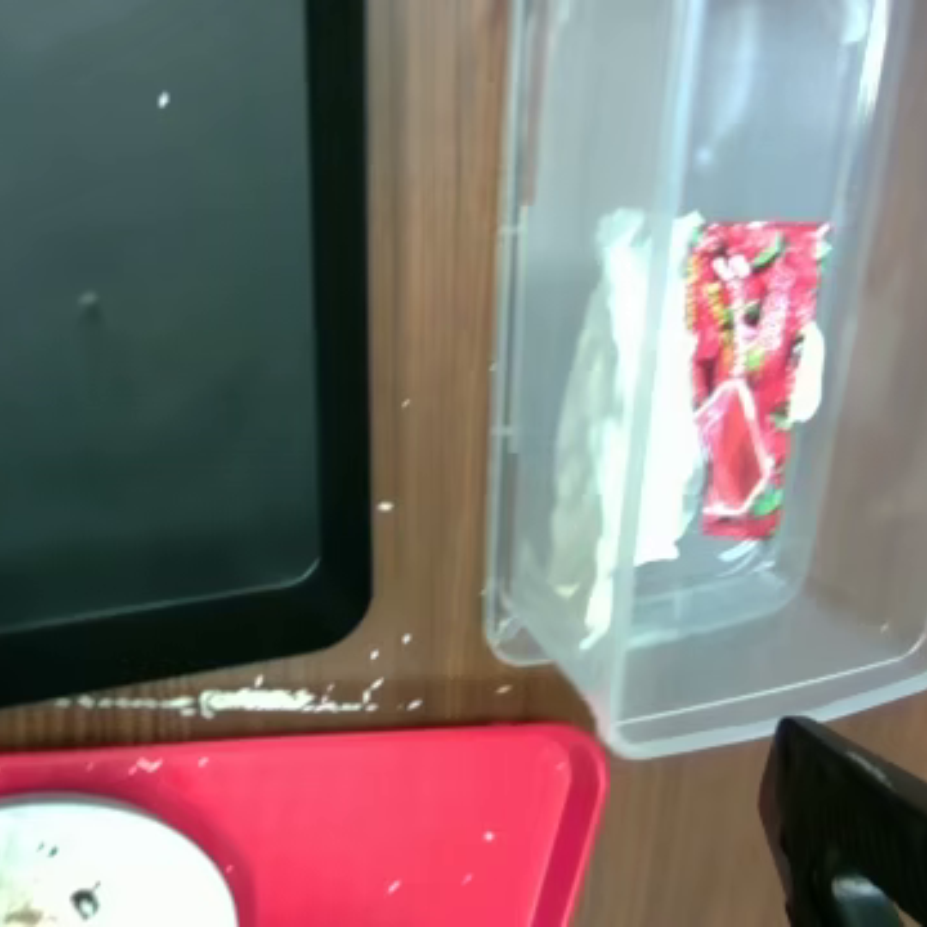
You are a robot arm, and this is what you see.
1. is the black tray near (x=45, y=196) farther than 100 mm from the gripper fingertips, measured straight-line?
Yes
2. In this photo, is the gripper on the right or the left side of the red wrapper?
left
